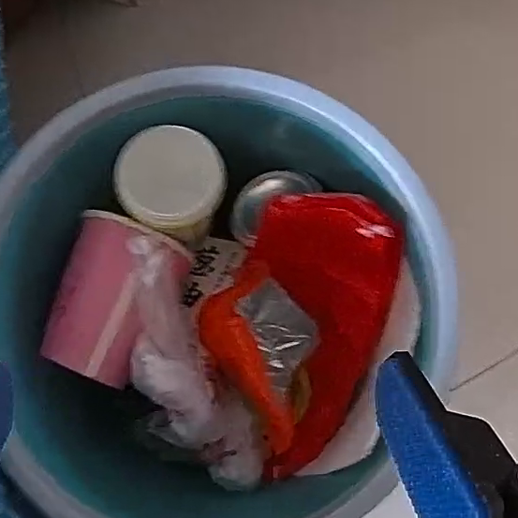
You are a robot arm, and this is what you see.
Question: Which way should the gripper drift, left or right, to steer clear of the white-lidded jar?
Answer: right

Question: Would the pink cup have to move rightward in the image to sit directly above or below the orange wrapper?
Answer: yes

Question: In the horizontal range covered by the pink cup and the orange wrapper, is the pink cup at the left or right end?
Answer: left

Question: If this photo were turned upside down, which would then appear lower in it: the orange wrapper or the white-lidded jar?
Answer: the white-lidded jar

